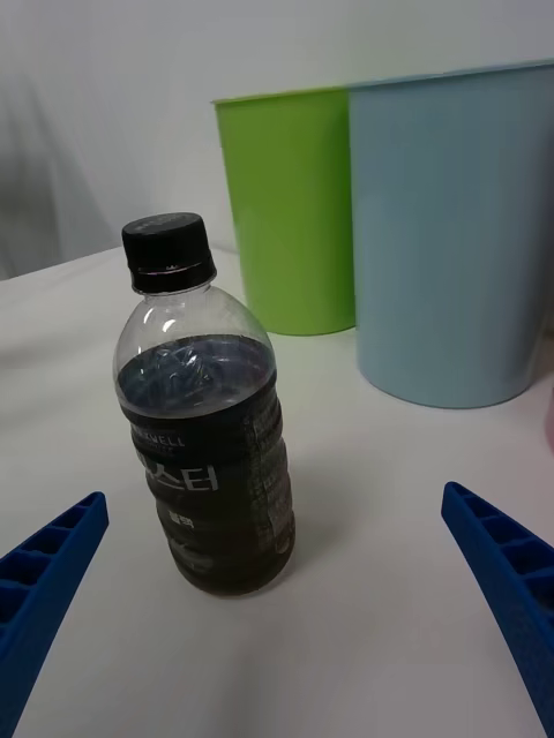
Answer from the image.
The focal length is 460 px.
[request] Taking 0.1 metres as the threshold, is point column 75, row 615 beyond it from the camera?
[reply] yes
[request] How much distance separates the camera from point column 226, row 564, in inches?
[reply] roughly 8.5 inches
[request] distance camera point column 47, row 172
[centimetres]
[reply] roughly 126.6 centimetres
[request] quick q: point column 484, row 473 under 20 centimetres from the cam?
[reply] no
